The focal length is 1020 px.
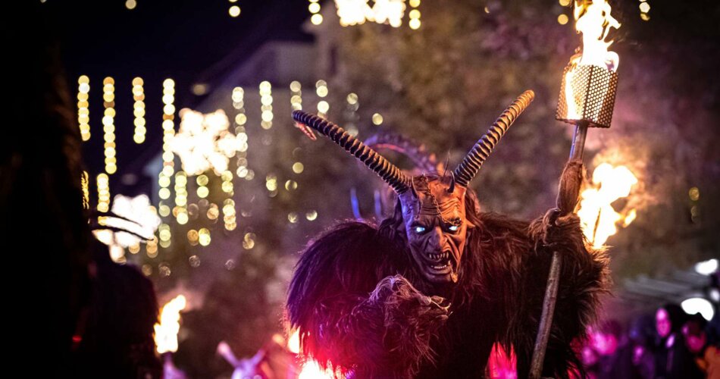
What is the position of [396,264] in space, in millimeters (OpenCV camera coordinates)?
(203, 421, 5773)

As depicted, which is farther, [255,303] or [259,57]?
[259,57]

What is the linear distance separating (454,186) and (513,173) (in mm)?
11867

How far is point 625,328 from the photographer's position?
17.3 m

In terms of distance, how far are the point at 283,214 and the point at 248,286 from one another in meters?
1.95

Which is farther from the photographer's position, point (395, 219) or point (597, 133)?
point (597, 133)

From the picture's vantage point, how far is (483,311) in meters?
5.77

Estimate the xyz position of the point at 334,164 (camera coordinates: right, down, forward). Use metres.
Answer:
(-0.55, -0.53, 22.20)

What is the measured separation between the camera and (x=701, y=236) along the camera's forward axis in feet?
57.0

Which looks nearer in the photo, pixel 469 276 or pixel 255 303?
pixel 469 276

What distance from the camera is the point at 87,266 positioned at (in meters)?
2.78

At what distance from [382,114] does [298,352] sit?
45.7ft

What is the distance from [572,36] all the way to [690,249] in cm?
433

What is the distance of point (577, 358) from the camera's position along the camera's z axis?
19.5ft

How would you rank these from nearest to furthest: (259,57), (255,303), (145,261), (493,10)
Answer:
(493,10) < (255,303) < (145,261) < (259,57)

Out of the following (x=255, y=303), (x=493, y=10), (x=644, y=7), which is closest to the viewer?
(x=644, y=7)

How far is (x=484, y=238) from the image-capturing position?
591 cm

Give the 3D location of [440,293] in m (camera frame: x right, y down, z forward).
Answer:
(0.45, 0.58, 5.68)

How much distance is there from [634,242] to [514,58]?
3694 mm

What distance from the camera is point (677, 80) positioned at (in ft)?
49.5

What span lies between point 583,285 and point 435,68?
516 inches

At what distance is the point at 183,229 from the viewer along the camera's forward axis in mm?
30375

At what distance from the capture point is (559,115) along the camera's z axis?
5.97m
